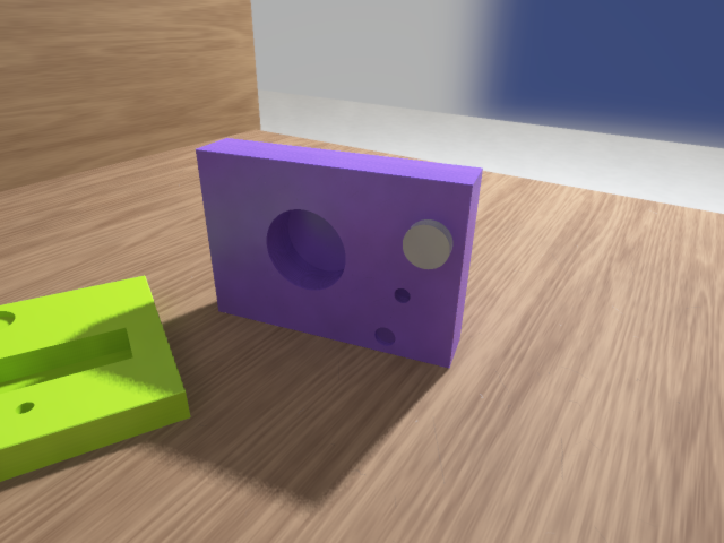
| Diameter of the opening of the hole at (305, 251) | 5.4 cm |
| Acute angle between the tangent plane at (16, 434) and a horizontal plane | 0 degrees |
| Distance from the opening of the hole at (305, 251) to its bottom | 2.8 cm |
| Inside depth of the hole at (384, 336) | 0.4 cm |
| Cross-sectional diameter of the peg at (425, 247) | 2.6 cm |
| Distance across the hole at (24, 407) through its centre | 0.8 cm |
